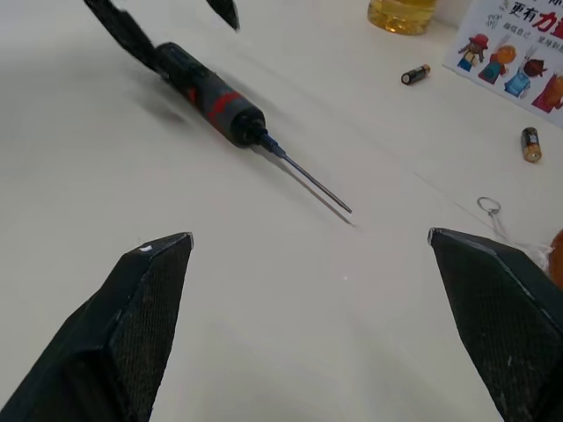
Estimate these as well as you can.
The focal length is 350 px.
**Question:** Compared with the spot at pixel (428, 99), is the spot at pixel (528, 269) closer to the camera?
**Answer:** Yes

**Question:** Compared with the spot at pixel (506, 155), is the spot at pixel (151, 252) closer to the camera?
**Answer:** Yes

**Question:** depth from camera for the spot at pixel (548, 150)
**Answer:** 36.5 cm

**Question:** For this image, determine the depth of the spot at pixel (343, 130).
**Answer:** 33.3 cm

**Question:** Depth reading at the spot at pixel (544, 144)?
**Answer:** 37.2 cm

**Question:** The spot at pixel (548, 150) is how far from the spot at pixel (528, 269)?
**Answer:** 38.7 cm

